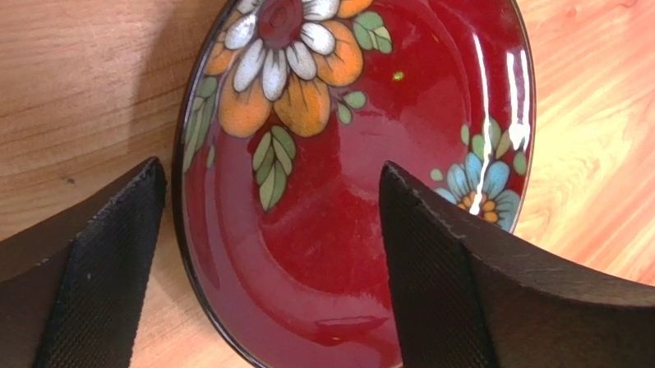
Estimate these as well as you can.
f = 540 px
approach-axis distance from the gripper tips to the dark red floral plate at <354, 126> (metres) ... 0.031
L/R offset from the jaws to the dark red floral plate at <354, 126> (metres; use signs: + is right) ... 0.029
